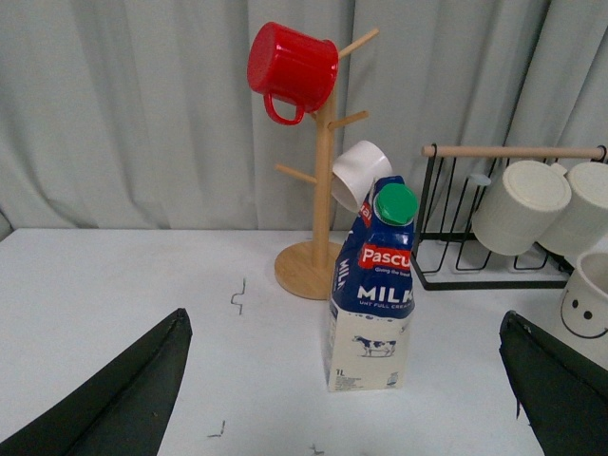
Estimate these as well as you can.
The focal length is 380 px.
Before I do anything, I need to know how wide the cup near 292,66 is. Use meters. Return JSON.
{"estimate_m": 0.089}

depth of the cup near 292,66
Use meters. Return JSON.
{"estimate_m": 0.352}

